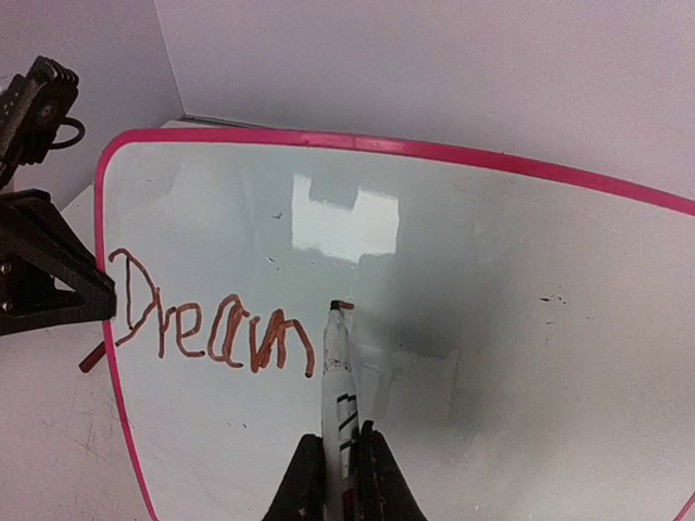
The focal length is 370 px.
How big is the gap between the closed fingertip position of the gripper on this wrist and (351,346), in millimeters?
55

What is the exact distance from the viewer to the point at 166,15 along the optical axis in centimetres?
59.5

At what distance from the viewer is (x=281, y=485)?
2.71 inches

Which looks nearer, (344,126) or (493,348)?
(493,348)

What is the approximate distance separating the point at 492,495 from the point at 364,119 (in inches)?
22.14

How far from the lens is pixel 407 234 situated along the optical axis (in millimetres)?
131

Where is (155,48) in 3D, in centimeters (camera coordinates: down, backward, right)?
(-46.0, -64.6, -39.4)

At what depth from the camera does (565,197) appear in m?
0.114

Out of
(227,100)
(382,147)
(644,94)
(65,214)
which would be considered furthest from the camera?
(227,100)

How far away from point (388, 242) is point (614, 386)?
0.119 metres

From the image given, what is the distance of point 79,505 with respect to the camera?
24.7cm

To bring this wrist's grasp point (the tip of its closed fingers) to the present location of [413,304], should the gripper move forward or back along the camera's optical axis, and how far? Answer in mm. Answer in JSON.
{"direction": "forward", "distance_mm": 43}

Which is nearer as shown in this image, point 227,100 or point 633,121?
point 633,121

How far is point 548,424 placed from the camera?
13.7 cm

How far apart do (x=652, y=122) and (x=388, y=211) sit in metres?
0.463

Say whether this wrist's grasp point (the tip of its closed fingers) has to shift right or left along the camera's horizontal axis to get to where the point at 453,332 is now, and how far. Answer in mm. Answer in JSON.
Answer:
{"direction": "right", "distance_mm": 41}

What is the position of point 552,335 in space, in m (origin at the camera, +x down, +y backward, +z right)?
(0.029, -0.129, 0.083)

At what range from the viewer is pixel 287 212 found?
138 mm

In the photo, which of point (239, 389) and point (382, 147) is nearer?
point (382, 147)

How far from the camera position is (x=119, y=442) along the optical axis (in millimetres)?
293

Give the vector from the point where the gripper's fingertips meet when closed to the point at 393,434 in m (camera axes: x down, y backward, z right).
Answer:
(0.025, -0.059, 0.022)

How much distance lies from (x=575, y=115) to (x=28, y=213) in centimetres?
56.3

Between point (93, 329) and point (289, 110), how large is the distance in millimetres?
494

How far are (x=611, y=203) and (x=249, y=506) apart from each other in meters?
0.236

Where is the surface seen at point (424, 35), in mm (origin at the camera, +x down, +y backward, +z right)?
(-304, -429, 113)

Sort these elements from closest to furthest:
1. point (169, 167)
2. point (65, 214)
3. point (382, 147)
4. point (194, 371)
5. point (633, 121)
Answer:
point (382, 147), point (169, 167), point (194, 371), point (633, 121), point (65, 214)

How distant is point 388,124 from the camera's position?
57.2 cm
